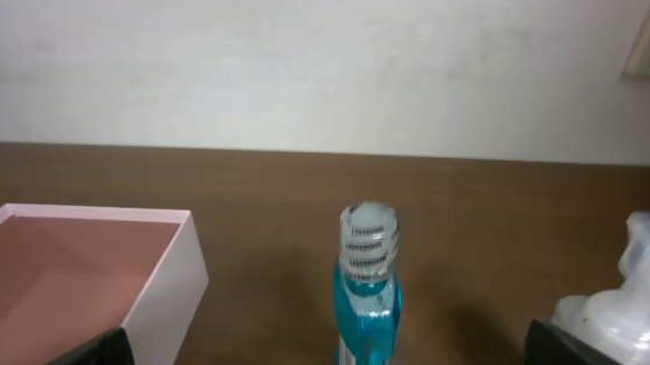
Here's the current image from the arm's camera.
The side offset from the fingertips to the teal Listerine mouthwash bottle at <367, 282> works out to 29 millimetres to the right.
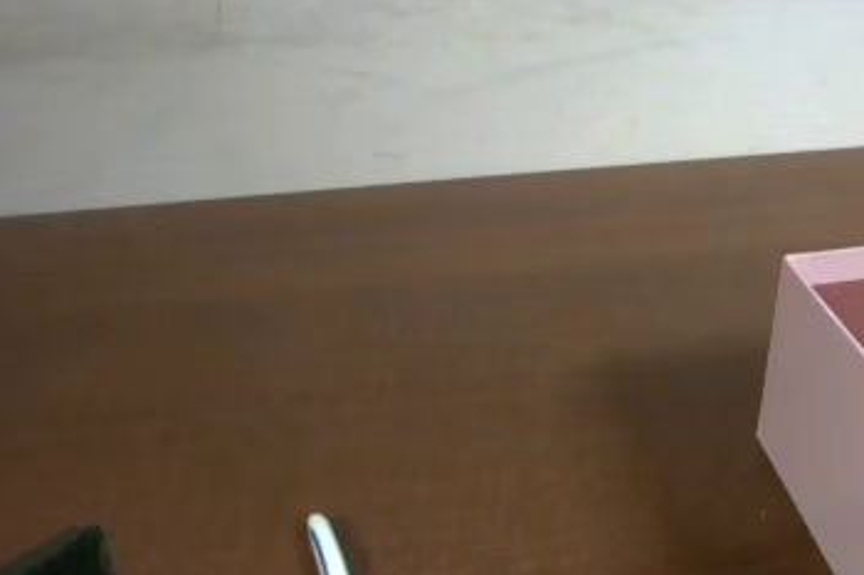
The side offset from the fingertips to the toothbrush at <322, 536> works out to 72 millimetres to the left.
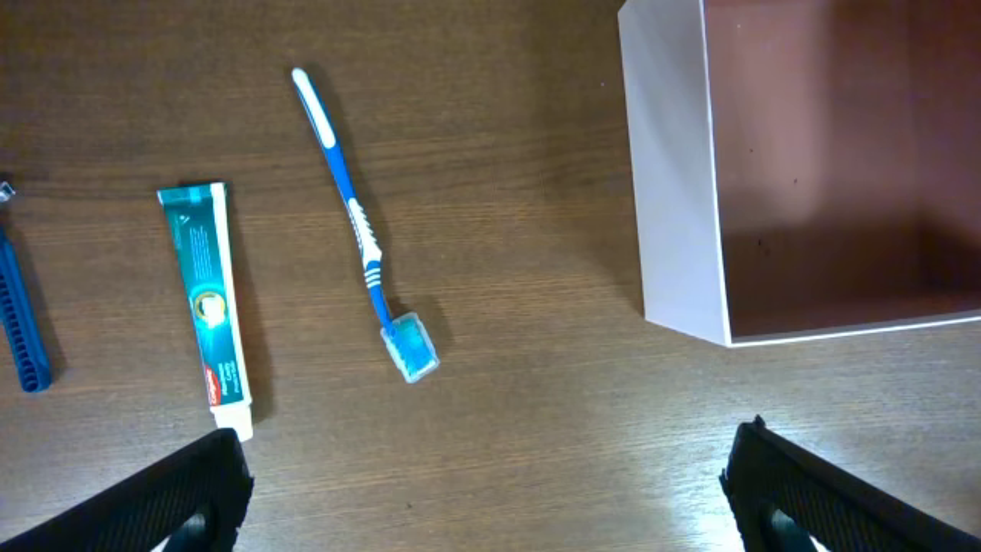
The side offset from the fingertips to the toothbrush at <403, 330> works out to 50 millimetres to the left.
